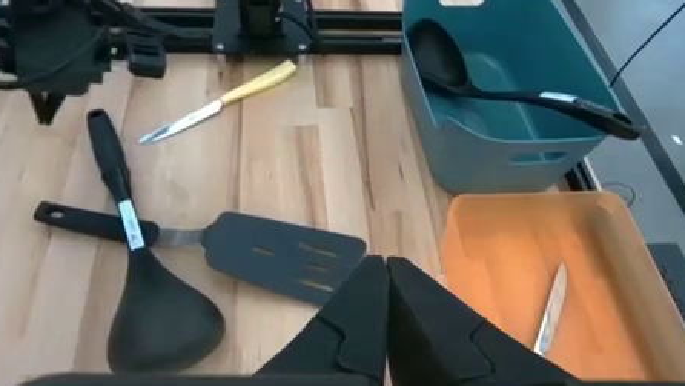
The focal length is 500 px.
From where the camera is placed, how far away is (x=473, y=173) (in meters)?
0.52

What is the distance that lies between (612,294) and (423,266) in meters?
0.20

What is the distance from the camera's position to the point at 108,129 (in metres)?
0.55

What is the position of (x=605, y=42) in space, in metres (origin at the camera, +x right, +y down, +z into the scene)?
(1.181, -0.674, 2.215)

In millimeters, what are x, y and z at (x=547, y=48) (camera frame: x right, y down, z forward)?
(252, -177, 608)

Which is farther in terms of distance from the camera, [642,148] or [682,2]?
[682,2]

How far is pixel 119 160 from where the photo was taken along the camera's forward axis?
528 millimetres

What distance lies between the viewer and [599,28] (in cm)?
227.4

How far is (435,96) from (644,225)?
1.34 m

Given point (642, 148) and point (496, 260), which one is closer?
point (496, 260)

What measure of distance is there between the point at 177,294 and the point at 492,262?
0.31 metres

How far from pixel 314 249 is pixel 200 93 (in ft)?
0.86

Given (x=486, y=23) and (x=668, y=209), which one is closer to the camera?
(x=486, y=23)

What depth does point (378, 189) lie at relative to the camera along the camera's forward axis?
563mm

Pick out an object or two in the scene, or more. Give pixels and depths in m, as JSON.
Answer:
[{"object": "yellow-handled knife", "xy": [223, 99], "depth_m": 0.612}]

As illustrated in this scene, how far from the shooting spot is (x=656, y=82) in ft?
6.82

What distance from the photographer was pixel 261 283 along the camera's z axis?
1.537 feet

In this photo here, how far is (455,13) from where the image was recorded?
0.66 metres
